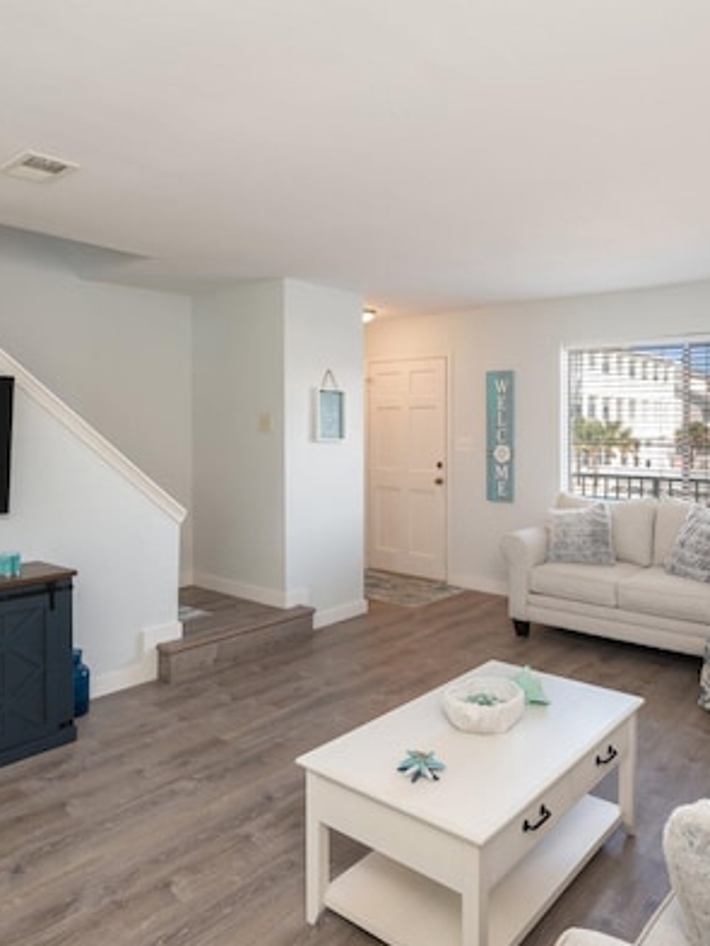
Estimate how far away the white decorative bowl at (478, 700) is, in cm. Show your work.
Opposite edges: (440, 704), (526, 704)
Actual size ~ 28.0 cm
Apparent size = 526 - 440 = 86 px
Focal length ~ 680 px
Distance = focal length * actual size / apparent size = 680 * 28.0 / 86 = 221.4 cm
